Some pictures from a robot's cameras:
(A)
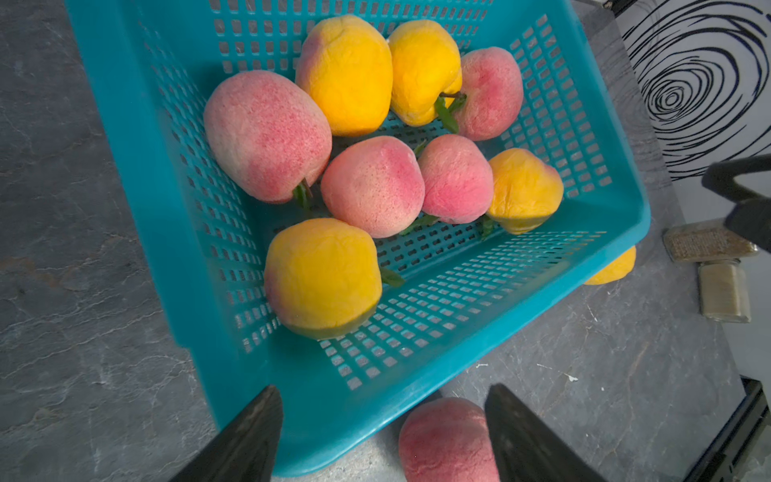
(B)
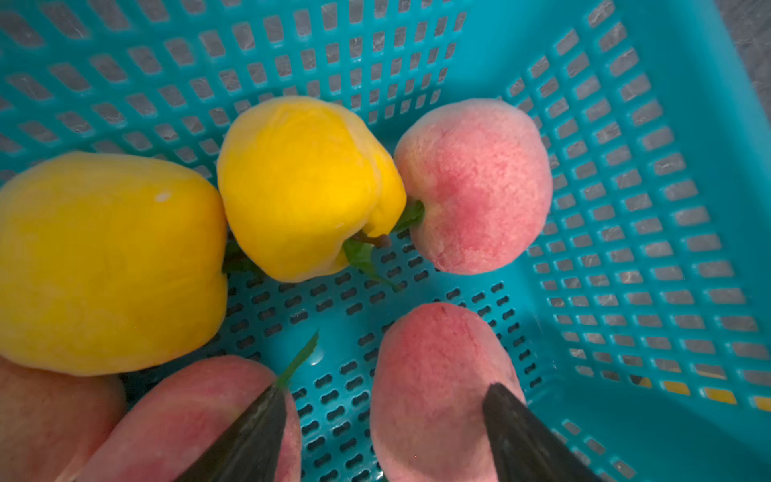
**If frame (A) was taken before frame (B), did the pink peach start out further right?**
no

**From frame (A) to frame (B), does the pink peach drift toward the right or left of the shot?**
right

